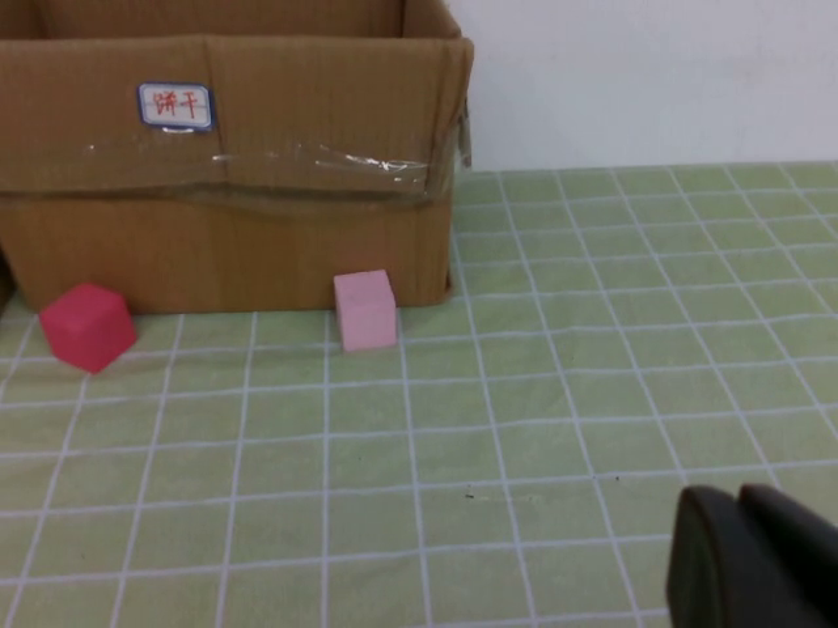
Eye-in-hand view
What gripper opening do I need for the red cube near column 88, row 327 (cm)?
5.7 centimeters

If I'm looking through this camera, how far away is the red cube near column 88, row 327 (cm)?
48.1 centimeters

